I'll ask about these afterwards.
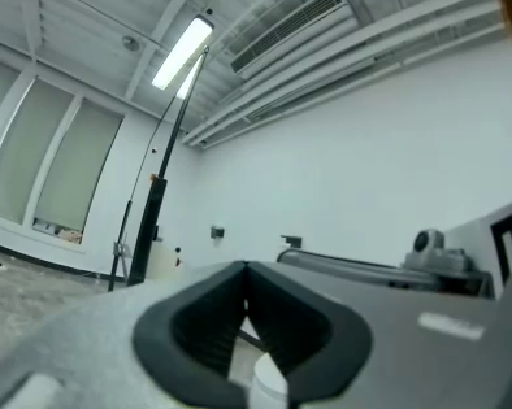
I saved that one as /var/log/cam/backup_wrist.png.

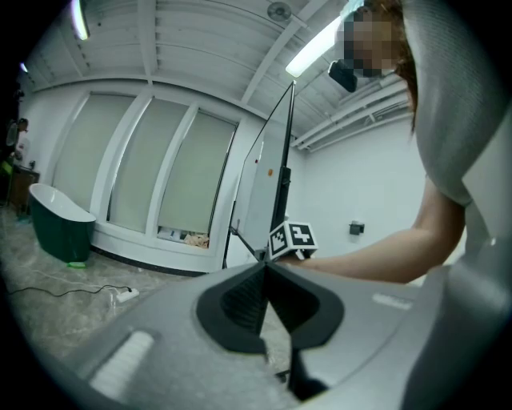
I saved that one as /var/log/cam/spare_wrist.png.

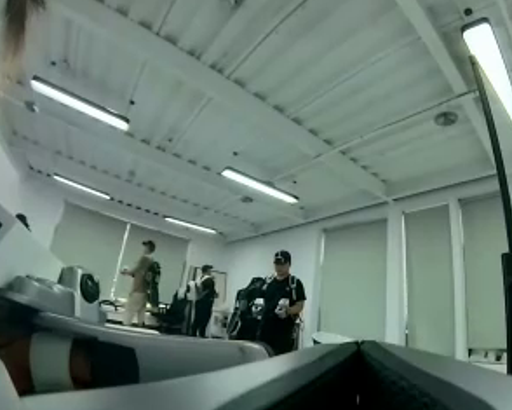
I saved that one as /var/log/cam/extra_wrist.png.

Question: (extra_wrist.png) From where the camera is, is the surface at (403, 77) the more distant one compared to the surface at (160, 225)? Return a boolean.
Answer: False

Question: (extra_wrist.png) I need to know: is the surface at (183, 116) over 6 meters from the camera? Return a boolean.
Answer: False

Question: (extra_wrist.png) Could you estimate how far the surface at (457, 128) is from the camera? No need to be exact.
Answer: About 2.0 meters

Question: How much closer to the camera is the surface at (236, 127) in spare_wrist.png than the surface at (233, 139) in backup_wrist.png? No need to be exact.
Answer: 0.9 meters

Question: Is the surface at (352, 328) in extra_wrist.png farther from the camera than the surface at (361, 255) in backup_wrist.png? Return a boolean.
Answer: True

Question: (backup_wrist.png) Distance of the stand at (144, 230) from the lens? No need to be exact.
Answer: About 0.4 meters

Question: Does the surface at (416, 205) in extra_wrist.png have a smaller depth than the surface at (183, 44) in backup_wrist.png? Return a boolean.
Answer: False

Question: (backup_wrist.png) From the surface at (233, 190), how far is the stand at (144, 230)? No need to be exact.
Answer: About 2.0 meters

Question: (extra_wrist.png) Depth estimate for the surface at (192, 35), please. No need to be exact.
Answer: About 1.9 meters

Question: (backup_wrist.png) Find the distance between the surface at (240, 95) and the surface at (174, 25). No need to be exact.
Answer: About 1.0 meters

